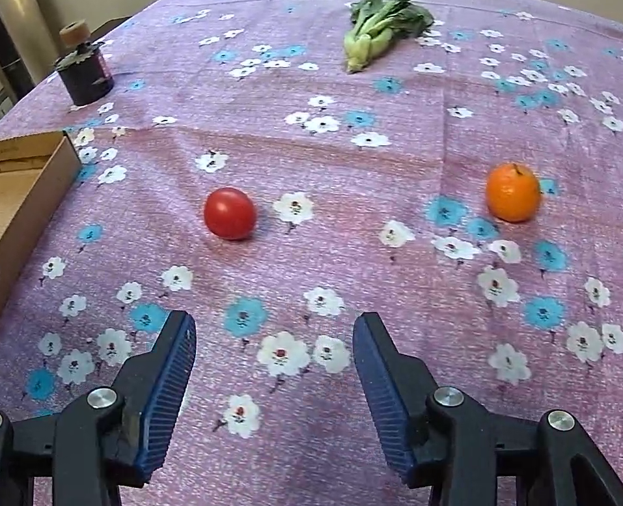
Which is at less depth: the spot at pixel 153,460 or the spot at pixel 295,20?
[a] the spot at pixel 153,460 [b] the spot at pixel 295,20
[a]
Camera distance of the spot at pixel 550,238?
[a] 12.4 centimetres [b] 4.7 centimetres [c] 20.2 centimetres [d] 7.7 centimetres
[c]
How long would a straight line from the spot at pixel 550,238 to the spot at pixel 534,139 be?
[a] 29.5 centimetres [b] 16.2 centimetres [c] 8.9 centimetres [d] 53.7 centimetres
[c]
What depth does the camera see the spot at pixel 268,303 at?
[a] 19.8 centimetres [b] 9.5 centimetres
[a]
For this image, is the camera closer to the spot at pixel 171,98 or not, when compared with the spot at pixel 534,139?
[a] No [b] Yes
[a]
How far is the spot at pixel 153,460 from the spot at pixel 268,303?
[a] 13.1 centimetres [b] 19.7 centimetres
[a]
